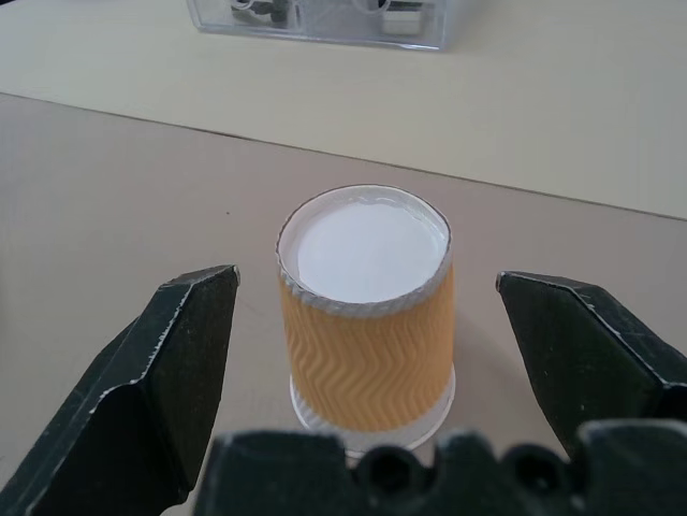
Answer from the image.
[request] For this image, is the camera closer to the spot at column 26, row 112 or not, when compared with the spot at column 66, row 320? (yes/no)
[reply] no
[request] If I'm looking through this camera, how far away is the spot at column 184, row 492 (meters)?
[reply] It's roughly 0.067 meters from the lens.
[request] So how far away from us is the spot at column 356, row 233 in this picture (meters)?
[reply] It's roughly 0.122 meters from the lens.
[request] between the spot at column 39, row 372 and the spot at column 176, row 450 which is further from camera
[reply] The spot at column 39, row 372 is more distant.
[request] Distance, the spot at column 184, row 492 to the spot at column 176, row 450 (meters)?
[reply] It's about 0.009 meters.
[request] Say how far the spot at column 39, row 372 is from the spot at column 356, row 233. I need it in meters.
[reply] Around 0.182 meters.
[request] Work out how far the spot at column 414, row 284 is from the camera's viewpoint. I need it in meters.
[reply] It's roughly 0.115 meters from the lens.
